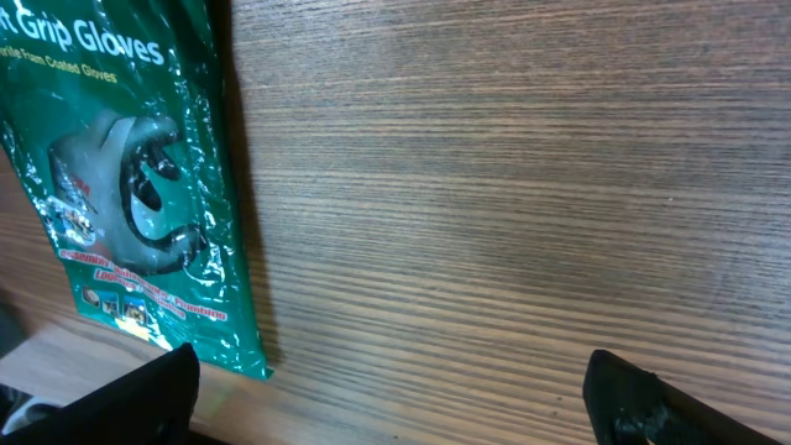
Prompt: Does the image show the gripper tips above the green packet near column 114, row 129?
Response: No.

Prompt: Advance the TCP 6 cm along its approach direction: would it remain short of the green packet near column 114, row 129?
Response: Yes.

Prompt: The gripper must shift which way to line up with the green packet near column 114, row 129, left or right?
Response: For the green packet near column 114, row 129, it's left.

